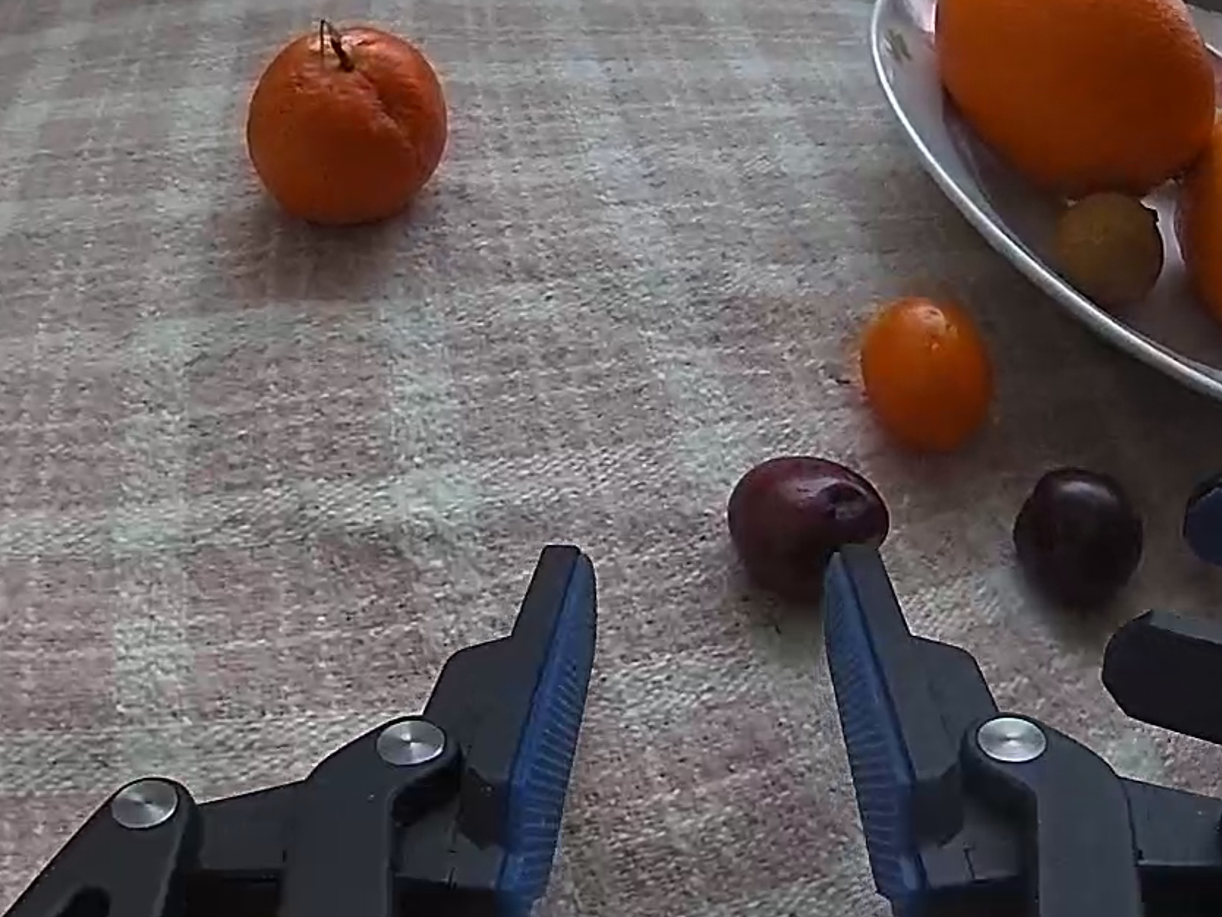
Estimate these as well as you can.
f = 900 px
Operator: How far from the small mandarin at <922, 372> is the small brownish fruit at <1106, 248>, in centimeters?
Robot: 6.2 cm
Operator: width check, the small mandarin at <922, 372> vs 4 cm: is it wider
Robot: No
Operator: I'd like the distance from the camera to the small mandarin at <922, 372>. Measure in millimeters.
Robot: 158 mm
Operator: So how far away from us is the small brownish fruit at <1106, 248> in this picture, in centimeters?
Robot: 18.5 cm
